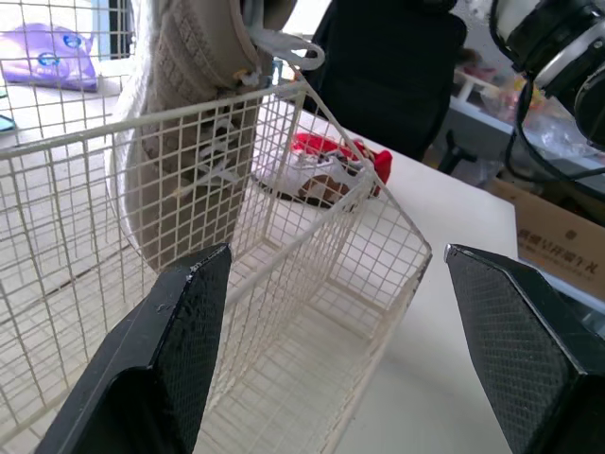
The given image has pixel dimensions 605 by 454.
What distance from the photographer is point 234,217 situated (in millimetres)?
290

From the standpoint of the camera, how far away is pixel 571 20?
270 mm

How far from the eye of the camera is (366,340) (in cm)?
33.8

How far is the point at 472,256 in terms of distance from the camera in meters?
0.091

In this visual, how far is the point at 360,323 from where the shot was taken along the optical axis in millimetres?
354

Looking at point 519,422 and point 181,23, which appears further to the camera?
point 181,23

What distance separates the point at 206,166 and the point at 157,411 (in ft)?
0.614

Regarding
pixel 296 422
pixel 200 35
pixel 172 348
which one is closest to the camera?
pixel 172 348

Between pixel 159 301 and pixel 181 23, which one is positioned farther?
pixel 181 23

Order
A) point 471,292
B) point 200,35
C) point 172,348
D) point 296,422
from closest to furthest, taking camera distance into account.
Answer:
point 172,348
point 471,292
point 200,35
point 296,422

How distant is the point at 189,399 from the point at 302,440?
0.213 m

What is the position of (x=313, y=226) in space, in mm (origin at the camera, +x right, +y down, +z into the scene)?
(5, -1, 224)

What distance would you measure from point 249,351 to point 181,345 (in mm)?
223

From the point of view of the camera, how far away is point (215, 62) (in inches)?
7.22

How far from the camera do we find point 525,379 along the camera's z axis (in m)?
0.066

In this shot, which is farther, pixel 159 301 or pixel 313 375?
pixel 313 375

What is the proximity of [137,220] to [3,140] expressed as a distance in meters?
0.320

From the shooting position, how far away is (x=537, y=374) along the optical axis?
0.063m

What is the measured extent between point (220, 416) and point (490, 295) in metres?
0.223

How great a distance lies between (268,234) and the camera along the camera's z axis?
41.6cm

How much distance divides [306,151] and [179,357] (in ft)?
1.567

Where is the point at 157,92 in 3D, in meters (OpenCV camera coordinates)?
(-0.081, -0.074, 0.202)

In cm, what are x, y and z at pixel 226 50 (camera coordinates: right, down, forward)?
(-3.8, -8.6, 17.9)
